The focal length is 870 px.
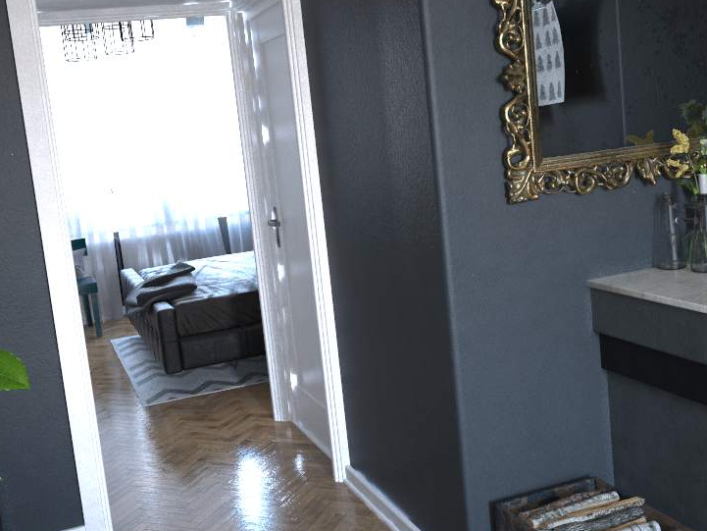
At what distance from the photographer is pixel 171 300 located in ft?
18.3

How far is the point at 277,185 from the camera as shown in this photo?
4356mm

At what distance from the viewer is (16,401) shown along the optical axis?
3346 millimetres

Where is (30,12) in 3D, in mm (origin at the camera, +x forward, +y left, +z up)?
(3176, 1203, 943)

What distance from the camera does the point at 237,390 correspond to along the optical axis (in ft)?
17.7

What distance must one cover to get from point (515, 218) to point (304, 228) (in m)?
1.50

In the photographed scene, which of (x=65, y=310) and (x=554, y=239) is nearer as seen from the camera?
(x=554, y=239)

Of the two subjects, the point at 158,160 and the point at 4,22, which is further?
the point at 158,160

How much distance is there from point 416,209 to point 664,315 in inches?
31.8

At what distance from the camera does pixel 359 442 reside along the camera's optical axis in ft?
12.1

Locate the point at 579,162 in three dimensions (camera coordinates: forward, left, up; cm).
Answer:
(277, -71, 33)

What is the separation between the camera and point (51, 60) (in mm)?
7421

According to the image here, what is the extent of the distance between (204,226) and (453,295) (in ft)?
18.7

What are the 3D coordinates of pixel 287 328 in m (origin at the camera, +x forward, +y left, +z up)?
(4.56, 0.35, -0.33)

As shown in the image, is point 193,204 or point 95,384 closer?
point 95,384

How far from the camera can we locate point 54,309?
10.9ft

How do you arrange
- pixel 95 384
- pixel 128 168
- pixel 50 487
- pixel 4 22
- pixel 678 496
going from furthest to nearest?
pixel 128 168 > pixel 95 384 > pixel 50 487 > pixel 4 22 > pixel 678 496

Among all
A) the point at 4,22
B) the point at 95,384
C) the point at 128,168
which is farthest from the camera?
the point at 128,168

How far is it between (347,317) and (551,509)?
122cm

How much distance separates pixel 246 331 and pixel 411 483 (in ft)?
8.02

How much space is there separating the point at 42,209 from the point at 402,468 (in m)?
1.67

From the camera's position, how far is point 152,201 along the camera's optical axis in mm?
7892

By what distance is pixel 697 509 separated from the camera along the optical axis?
2634 millimetres
